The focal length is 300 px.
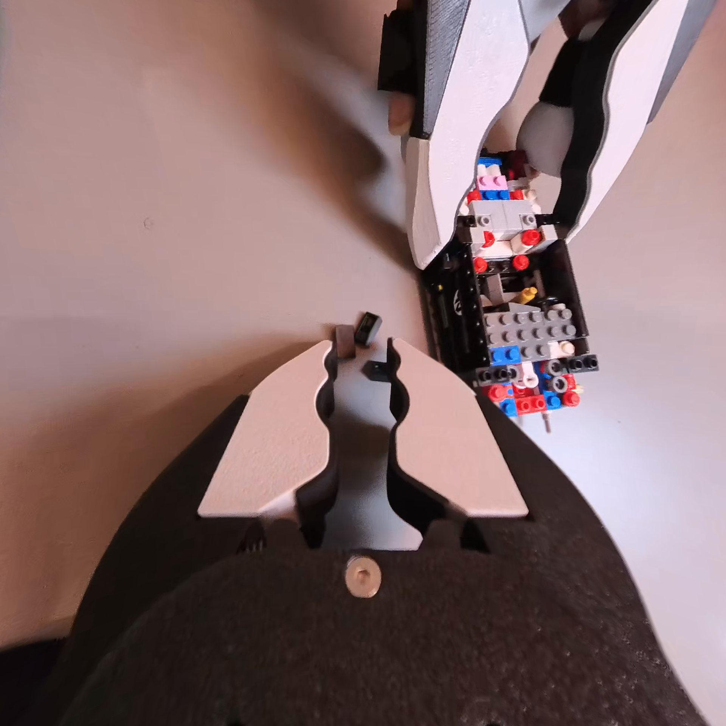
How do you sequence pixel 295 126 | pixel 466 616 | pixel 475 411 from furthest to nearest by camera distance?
pixel 295 126, pixel 475 411, pixel 466 616

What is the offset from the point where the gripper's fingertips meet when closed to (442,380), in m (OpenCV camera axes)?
(0.027, 0.014, -0.043)

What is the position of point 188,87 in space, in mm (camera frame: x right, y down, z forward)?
(-87, -137, 152)

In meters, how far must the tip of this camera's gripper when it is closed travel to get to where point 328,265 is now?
0.045

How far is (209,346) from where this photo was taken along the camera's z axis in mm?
138

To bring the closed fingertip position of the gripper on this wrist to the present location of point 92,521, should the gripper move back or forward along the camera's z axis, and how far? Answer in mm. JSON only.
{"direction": "back", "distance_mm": 23}

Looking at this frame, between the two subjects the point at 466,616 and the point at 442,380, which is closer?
the point at 466,616

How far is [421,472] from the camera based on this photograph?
7.1 cm

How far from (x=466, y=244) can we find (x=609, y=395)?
4.80 inches

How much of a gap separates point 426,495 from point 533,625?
2.7cm

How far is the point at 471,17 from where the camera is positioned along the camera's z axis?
9.1cm

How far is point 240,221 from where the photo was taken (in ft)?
0.485

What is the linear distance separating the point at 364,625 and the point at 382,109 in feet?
0.721

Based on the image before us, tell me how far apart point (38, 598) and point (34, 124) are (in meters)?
0.198

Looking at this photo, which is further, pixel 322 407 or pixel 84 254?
pixel 84 254

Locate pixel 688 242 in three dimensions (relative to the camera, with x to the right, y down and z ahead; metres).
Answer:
(0.211, -0.078, 0.198)

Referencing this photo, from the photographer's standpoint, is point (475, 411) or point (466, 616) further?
point (475, 411)

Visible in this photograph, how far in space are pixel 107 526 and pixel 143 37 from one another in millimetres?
228

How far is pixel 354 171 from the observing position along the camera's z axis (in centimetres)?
16.2

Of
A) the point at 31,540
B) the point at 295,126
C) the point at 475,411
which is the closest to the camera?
the point at 475,411

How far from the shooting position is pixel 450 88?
0.101m

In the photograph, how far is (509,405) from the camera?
14.0cm

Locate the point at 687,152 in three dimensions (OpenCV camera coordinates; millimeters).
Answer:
(223, -144, 209)

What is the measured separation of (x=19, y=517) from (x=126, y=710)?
0.131 meters

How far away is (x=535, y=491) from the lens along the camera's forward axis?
0.219 feet

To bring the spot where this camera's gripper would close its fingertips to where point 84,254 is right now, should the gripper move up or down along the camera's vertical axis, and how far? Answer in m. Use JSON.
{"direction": "up", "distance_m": 0.039}

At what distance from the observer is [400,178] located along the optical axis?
6.56 inches
